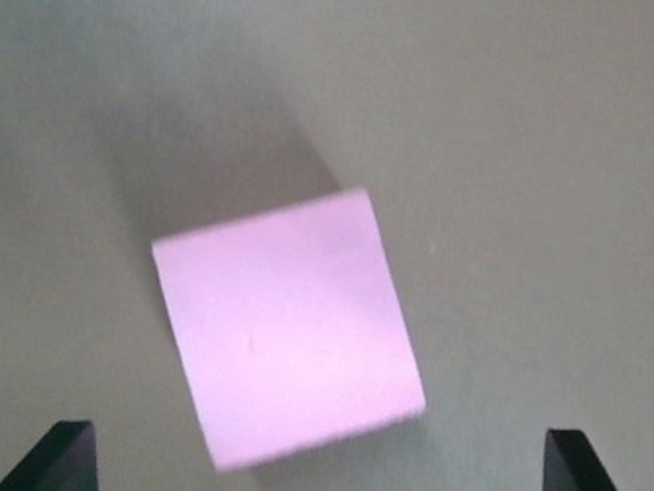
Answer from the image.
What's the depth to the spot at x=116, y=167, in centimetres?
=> Approximately 26 centimetres.
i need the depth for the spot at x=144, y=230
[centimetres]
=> Close to 26 centimetres.
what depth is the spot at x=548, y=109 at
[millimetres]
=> The spot at x=548, y=109 sits about 272 millimetres away.
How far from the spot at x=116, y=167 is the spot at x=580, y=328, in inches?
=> They're about 7 inches apart.
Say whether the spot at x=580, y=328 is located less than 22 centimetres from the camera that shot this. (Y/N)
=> N
